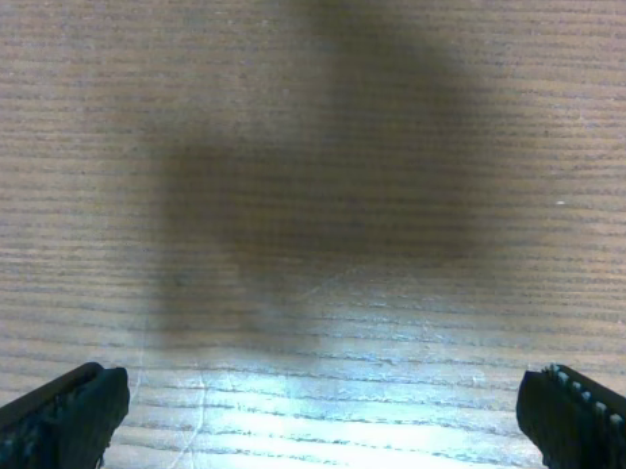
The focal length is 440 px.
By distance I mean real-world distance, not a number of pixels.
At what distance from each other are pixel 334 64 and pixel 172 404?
0.131 meters

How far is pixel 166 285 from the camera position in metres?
0.154

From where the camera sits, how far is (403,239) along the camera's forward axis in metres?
0.152

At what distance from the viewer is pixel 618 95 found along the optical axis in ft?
0.491

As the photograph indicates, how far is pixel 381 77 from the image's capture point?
5.98 inches

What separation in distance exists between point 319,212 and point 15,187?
107mm

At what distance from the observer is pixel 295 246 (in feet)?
0.500

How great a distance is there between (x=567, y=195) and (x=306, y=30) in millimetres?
108

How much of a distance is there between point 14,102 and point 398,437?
0.584 feet

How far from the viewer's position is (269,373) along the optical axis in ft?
0.500

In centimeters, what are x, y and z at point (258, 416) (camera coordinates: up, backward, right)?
(-6.3, -15.3, -1.9)

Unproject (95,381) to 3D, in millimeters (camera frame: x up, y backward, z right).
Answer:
(-29, -88, -44)

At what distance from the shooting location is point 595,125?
15.0cm

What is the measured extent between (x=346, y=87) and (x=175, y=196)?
0.071 metres

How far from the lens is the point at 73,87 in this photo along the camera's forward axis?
15.5cm

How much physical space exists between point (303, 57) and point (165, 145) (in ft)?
0.186

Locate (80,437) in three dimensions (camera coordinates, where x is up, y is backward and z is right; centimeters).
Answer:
(-3.8, -8.3, -4.4)

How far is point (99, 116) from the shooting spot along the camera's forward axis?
0.507ft
